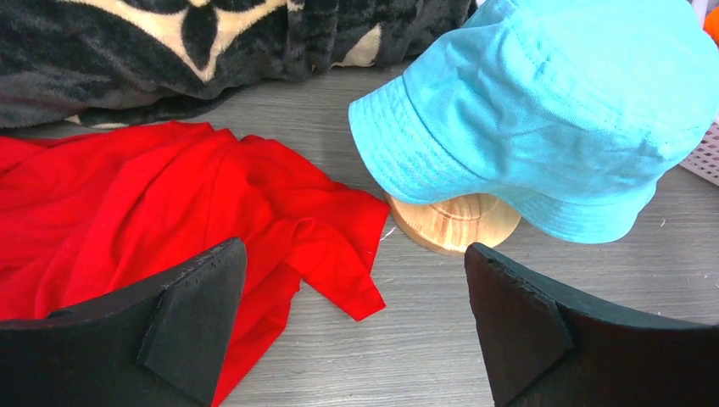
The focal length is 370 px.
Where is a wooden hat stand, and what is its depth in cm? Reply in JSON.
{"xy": [458, 222], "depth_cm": 36.2}
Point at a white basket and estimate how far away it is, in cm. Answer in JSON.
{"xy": [699, 163], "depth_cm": 43.8}
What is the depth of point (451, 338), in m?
0.345
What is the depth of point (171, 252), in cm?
28.1
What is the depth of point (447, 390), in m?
0.329
